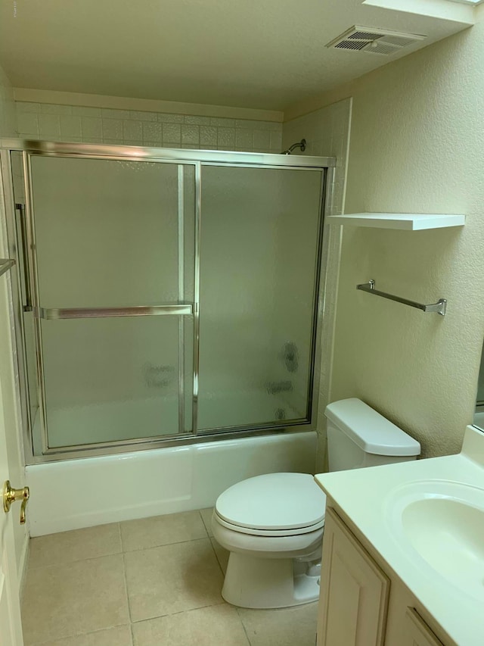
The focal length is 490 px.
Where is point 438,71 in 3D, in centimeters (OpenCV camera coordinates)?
(68, -86, 168)

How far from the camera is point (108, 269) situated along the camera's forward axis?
7.72 ft

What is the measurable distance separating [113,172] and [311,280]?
1122 mm

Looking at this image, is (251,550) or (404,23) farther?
(251,550)

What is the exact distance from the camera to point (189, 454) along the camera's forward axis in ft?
8.23

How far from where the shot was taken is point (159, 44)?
178 centimetres

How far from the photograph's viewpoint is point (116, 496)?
2434mm

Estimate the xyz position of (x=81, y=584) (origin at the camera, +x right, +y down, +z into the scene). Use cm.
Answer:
(-68, 110, 206)

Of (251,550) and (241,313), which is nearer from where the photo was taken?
(251,550)

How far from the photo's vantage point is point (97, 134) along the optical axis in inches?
108

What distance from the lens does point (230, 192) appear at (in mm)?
2416

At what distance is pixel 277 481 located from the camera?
208 centimetres

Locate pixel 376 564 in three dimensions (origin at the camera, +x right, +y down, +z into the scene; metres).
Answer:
(0.32, 0.57, 1.15)

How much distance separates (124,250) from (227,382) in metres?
0.89

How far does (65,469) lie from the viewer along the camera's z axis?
233cm

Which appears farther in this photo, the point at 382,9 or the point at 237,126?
the point at 237,126

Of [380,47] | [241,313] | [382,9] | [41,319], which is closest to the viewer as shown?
[382,9]

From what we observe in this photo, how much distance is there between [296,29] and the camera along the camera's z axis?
1.59 meters

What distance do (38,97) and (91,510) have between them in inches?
84.4

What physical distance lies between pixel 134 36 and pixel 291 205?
3.63 feet

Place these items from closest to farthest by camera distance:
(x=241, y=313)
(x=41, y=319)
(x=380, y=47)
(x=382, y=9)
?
(x=382, y=9) < (x=380, y=47) < (x=41, y=319) < (x=241, y=313)

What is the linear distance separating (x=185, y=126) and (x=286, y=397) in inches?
66.0

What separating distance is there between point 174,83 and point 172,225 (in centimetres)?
67
